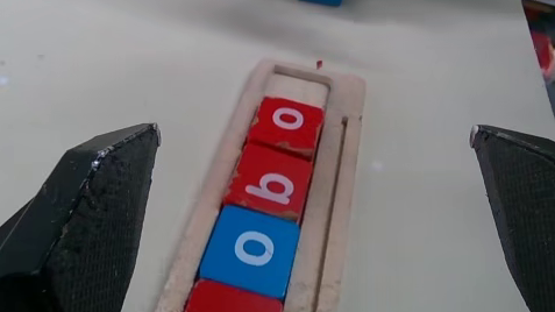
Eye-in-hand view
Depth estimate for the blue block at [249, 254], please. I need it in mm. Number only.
165
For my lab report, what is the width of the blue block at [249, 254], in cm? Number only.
3.1
